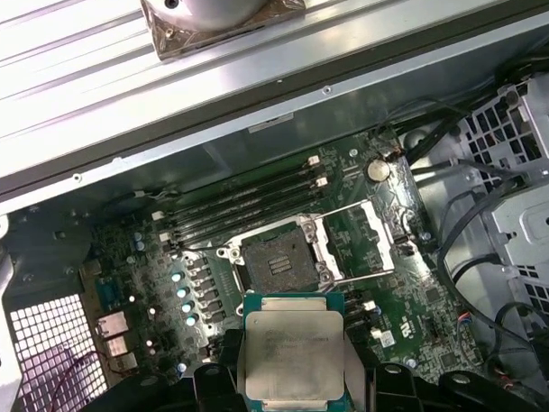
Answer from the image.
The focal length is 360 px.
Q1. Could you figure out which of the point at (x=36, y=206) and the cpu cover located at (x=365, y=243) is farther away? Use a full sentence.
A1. Out of the point at (x=36, y=206) and the cpu cover located at (x=365, y=243), the one further from the camera is the cpu cover located at (x=365, y=243).

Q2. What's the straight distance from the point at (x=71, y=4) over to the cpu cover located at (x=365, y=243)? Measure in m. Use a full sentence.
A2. Measured point to point, the point at (x=71, y=4) and the cpu cover located at (x=365, y=243) are 0.392 m apart.

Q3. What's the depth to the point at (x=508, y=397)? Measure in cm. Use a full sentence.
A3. The point at (x=508, y=397) lies at roughly 9.7 cm from the camera.

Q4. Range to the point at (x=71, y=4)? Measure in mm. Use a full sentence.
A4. The camera sees the point at (x=71, y=4) at a depth of 376 mm.

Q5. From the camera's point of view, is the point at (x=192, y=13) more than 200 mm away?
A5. yes

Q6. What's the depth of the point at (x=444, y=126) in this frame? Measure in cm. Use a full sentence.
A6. Seen from the camera, the point at (x=444, y=126) lies at a depth of 33.9 cm.

